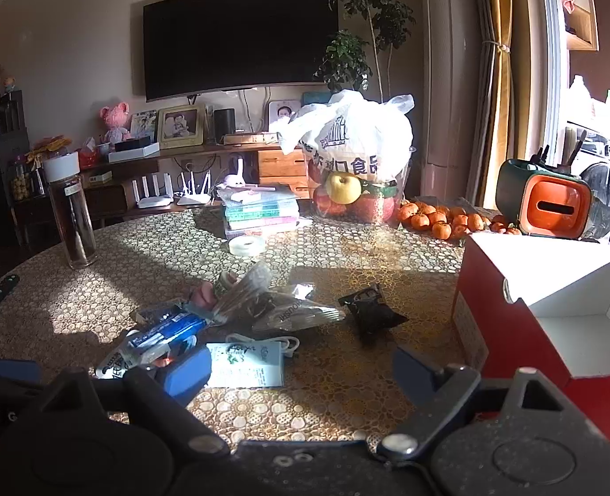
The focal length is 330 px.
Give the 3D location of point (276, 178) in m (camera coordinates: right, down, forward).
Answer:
(-0.150, -0.376, 1.740)

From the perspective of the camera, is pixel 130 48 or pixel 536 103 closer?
pixel 536 103

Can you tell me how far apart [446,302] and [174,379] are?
373 mm

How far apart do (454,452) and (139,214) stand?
2.11 m

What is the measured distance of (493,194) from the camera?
144.8cm

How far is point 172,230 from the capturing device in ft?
2.10

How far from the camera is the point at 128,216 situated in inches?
73.16

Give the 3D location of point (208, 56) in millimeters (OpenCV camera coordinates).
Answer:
(-573, -1163, 1690)

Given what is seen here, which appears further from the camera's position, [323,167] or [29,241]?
[29,241]

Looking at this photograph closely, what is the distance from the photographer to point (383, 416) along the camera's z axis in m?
0.24

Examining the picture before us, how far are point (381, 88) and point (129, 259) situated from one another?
1.63 metres

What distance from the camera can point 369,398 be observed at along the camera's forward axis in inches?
10.38

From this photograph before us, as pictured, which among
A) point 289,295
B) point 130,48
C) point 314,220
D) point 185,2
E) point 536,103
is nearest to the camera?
point 289,295

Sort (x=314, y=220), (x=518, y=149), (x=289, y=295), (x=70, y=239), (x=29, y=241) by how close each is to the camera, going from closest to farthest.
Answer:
1. (x=289, y=295)
2. (x=70, y=239)
3. (x=314, y=220)
4. (x=518, y=149)
5. (x=29, y=241)

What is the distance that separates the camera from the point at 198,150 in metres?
1.75

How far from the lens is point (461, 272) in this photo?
12.88 inches

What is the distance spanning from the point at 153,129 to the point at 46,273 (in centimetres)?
175.3

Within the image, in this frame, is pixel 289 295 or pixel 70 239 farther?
pixel 70 239

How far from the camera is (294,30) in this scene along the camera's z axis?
159.7 cm

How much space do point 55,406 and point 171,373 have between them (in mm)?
42

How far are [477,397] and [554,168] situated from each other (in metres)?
0.73

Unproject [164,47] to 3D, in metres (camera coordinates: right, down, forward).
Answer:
(-0.870, -1.273, 1.645)

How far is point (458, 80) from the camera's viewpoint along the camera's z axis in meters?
1.39
